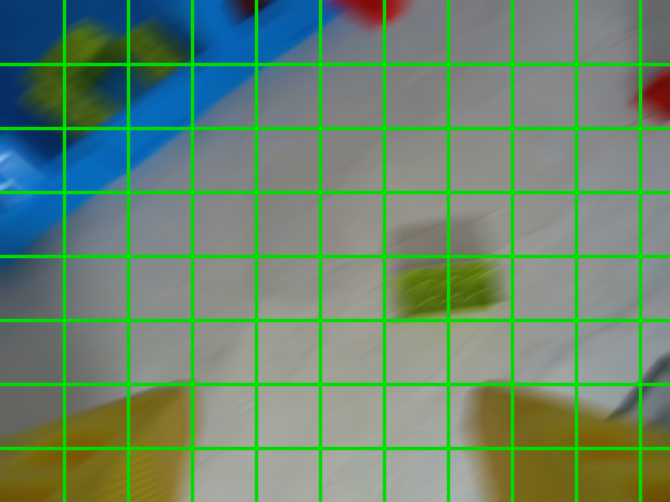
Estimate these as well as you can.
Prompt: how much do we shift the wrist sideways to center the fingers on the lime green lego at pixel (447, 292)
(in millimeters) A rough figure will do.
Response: right by 78 millimetres

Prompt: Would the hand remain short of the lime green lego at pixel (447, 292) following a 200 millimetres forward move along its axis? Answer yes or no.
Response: no

